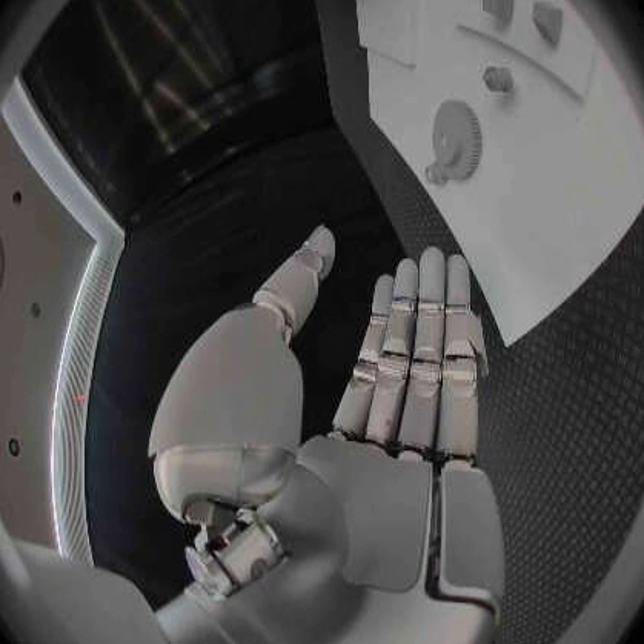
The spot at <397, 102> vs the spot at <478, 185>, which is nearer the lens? The spot at <478, 185>.
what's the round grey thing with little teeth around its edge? it's a gear lying on the white surface.
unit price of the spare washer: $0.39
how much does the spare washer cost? $0.39
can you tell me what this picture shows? an open robot hand with pale grey fingers is seen over a dark area, next to a white surface with a gear and a few small grey parts on it.
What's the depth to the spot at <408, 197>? 11 in.
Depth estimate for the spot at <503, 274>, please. 5 in.
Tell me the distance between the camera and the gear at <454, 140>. 5 in.
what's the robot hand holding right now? nothing, it's empty
